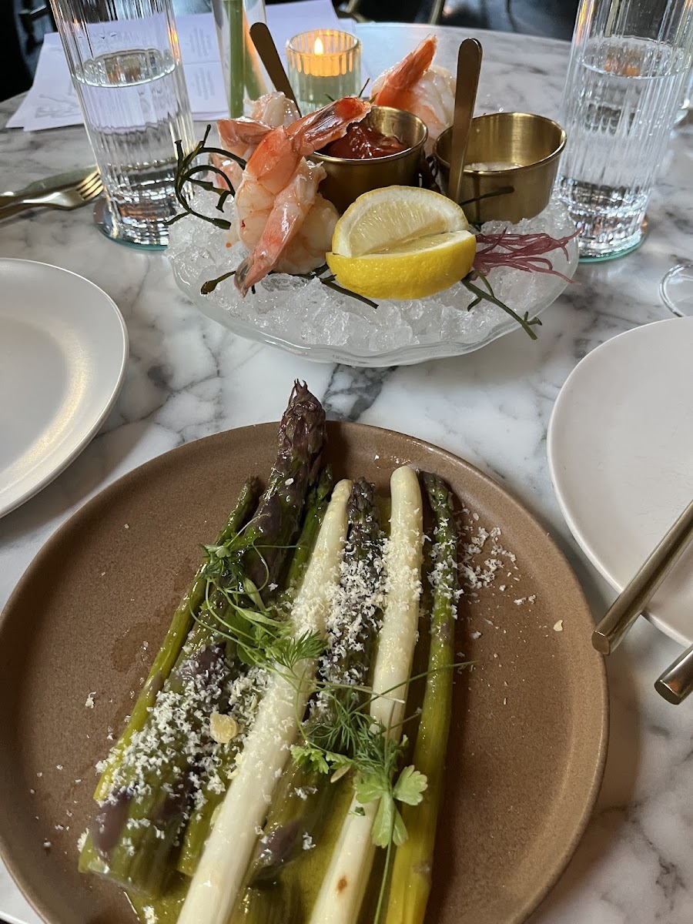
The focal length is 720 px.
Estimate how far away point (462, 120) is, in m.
0.43
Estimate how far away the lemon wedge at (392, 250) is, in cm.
42.2
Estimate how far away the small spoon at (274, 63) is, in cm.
49.7
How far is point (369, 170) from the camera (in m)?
0.46
